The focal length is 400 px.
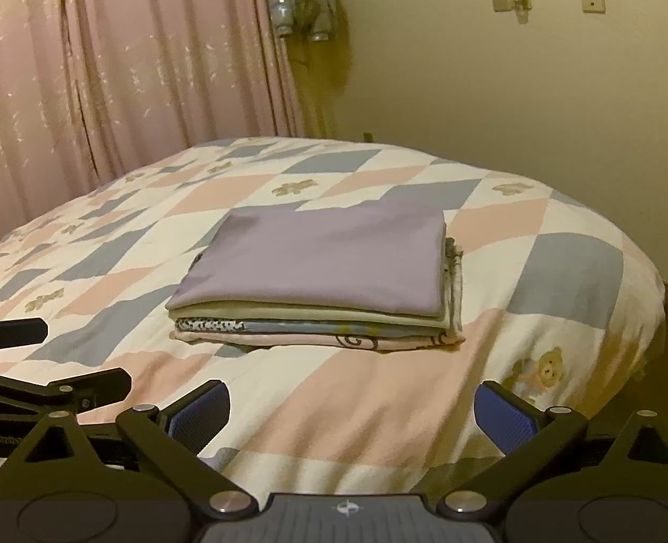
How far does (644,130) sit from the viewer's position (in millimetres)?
1103

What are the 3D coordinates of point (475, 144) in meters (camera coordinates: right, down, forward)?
(0.708, -0.652, 1.836)

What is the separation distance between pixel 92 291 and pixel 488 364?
61.6 centimetres

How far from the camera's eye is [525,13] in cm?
129.7

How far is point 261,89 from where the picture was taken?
2258 mm

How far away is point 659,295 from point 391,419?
0.459 meters

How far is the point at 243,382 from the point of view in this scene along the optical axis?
0.332 m

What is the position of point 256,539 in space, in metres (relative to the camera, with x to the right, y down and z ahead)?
(-0.011, 0.037, 0.046)

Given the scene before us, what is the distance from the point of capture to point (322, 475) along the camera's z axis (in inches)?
9.84

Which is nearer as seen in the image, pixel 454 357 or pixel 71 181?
pixel 454 357

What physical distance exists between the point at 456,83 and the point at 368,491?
1.970 m

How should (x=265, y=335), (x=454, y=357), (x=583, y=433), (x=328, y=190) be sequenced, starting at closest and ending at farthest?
1. (x=583, y=433)
2. (x=454, y=357)
3. (x=265, y=335)
4. (x=328, y=190)

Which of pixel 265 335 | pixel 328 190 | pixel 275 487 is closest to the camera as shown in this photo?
pixel 275 487

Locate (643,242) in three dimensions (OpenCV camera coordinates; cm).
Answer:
(128.2, -14.5, 126.9)

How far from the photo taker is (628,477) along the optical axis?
49 millimetres

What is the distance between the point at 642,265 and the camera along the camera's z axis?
17.46 inches

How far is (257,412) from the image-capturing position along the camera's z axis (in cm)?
29.5

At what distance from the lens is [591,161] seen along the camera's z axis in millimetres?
1364

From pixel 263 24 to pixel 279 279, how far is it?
7.546ft

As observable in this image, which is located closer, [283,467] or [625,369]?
[283,467]

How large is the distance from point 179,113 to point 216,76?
312 millimetres

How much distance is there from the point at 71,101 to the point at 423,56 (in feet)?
6.224

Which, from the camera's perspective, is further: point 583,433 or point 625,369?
point 625,369
